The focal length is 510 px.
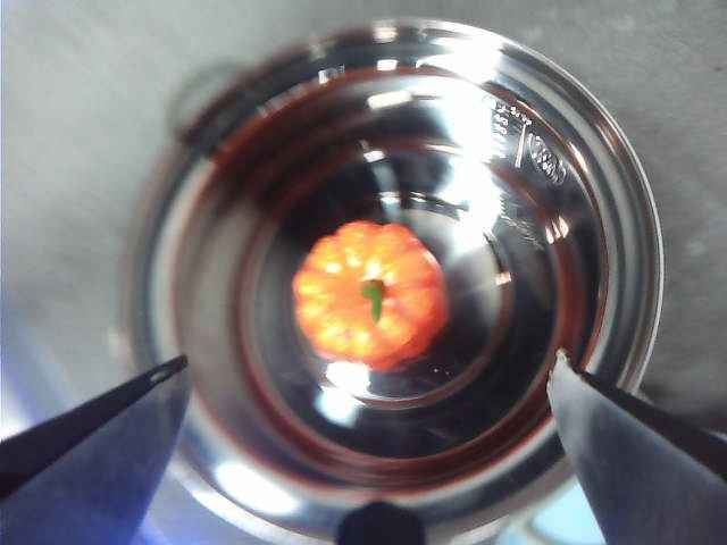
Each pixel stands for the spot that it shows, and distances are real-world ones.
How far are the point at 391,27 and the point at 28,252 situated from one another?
35.9 cm

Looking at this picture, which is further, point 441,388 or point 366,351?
point 441,388

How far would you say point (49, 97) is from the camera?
472 millimetres

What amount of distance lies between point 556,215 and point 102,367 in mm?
334

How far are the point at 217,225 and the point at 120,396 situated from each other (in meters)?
0.18

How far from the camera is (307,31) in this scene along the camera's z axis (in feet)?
1.43

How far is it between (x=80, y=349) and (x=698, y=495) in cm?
41.6

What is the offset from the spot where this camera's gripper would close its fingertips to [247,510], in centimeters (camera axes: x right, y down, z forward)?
(-5.0, 7.0, 7.2)

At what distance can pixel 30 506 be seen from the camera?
6.8 centimetres

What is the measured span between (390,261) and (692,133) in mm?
240

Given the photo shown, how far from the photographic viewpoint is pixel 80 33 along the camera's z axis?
488 mm

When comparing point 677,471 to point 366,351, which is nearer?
point 677,471

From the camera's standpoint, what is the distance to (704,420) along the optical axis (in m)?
0.29

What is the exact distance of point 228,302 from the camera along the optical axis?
0.29 m

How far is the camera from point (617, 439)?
95 mm

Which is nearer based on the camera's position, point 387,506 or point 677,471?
point 677,471

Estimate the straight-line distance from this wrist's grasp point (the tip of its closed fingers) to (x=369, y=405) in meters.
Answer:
0.18

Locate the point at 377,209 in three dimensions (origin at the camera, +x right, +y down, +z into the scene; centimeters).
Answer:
(0.3, -4.0, 33.4)

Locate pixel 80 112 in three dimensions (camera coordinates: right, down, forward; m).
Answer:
(-0.260, -0.141, 0.458)

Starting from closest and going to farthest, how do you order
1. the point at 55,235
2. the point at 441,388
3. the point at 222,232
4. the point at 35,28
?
1. the point at 222,232
2. the point at 441,388
3. the point at 55,235
4. the point at 35,28

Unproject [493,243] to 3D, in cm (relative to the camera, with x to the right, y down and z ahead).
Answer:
(7.7, -1.7, 32.5)

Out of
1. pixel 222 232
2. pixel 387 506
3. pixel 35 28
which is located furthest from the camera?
pixel 35 28

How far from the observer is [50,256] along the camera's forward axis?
0.42 meters

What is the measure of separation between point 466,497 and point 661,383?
0.584 ft

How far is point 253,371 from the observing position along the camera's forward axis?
0.29 meters

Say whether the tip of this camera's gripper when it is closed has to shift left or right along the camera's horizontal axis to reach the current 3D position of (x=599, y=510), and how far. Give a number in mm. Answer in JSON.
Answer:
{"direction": "right", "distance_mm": 44}

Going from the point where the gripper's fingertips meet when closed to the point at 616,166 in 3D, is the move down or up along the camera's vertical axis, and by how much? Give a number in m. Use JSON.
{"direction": "up", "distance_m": 0.070}
